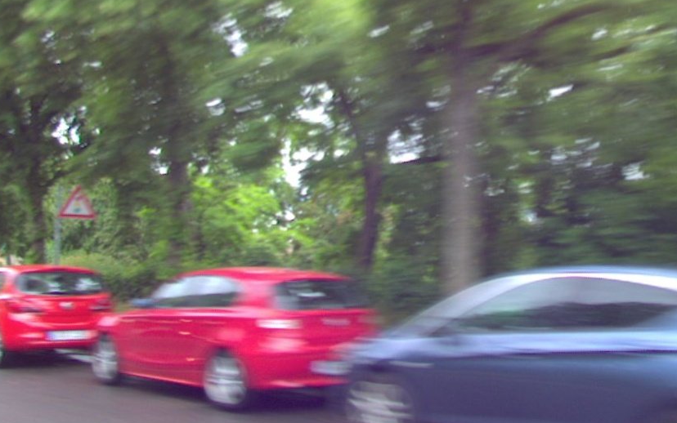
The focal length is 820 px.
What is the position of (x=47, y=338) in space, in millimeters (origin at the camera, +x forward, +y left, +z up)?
(11922, 4143, -1772)

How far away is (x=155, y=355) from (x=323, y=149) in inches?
546

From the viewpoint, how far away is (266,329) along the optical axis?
25.8 feet

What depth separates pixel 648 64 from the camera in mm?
7896

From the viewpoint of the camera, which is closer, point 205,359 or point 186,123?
point 205,359

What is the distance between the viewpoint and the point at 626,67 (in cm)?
955

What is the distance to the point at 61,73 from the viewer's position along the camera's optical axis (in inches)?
446

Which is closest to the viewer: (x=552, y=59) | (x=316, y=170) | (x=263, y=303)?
(x=263, y=303)

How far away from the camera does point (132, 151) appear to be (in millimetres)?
14717

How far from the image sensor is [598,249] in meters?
12.8

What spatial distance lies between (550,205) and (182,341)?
9651 millimetres

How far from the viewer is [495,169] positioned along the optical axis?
55.2ft

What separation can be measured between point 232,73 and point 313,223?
81.6 ft

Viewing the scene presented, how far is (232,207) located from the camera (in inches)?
1205

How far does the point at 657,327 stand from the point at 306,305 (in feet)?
14.8

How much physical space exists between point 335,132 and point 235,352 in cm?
1616

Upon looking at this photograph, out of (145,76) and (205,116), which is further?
(205,116)

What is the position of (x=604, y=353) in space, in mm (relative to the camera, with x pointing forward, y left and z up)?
(4847, -1621, -839)

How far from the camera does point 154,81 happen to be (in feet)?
44.0

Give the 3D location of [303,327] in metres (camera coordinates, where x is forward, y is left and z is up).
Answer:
(7.98, 0.33, -1.11)

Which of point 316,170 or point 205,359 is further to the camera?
point 316,170

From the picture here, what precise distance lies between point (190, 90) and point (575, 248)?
7.06 meters

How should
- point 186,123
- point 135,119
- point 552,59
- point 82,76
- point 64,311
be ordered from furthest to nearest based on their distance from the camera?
point 186,123
point 135,119
point 64,311
point 82,76
point 552,59
